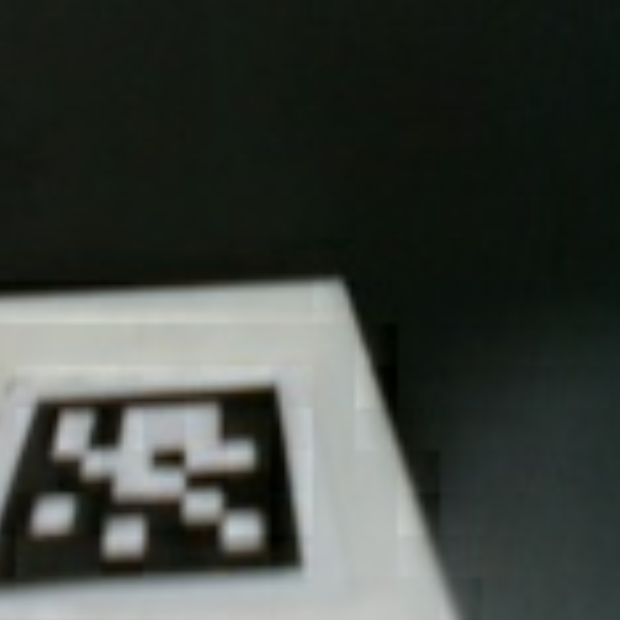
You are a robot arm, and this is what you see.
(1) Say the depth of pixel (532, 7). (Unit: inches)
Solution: I'd say 3.5 in.
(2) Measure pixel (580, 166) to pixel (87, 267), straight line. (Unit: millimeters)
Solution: Estimated: 52 mm.
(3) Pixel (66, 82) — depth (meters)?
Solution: Maybe 0.084 m.
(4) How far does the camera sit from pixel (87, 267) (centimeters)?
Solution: Roughly 8.7 cm from the viewpoint.
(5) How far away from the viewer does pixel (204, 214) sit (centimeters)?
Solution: Around 8.7 cm.
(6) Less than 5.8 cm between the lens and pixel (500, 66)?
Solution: No.
